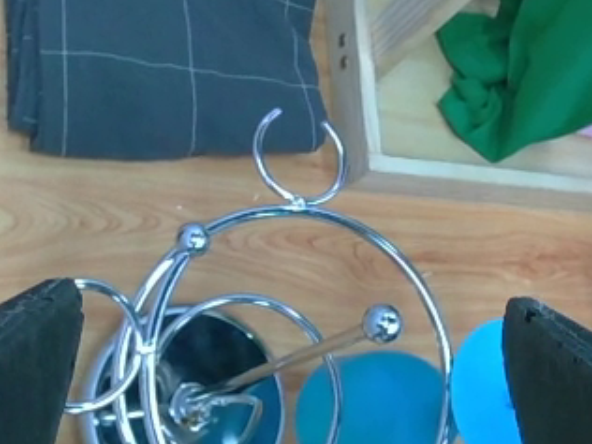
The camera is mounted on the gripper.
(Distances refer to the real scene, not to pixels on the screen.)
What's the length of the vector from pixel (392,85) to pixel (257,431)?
approx. 33.6 centimetres
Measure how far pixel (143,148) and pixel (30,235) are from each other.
approx. 10.1 centimetres
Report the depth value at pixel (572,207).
approx. 71.2 centimetres
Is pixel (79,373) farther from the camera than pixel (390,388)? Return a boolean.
true
